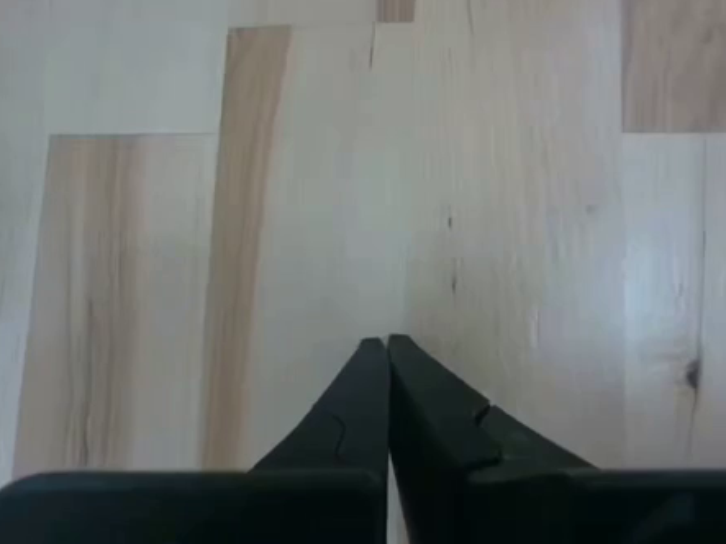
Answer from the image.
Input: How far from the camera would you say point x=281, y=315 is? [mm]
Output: 117 millimeters.
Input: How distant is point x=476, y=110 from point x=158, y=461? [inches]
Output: 4.1 inches.
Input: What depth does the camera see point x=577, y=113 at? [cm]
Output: 11.5 centimeters.
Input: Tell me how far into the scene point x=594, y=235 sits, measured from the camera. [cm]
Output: 11.3 centimeters.
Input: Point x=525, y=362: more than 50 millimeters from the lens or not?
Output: Yes.
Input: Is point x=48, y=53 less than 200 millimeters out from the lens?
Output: Yes.
